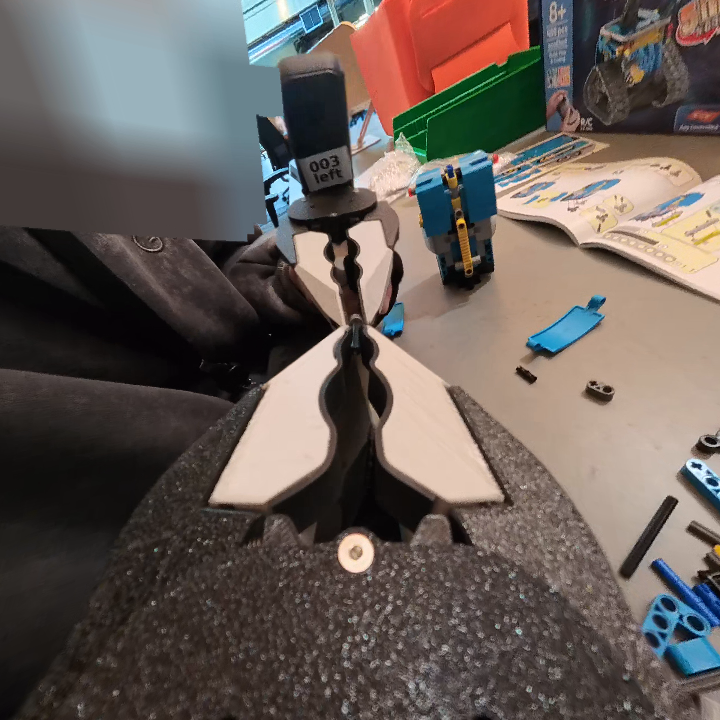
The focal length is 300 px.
Input: Check whether the distance from the camera to the spot at pixel (511, 423) is below 500 mm. (yes/no)
Output: yes
Input: Check whether the distance from the camera to the spot at pixel (602, 271) is below 660 mm. (yes/no)
Output: yes
Input: Check whether the distance from the camera to the spot at pixel (317, 563) is below 100 mm. (yes/no)
Output: yes
Input: Check whether the distance from the camera to the spot at pixel (632, 463) is below 80 mm. (yes/no)
Output: no
Input: Check whether the distance from the camera to the spot at pixel (243, 289) is below 780 mm. (yes/no)
Output: yes
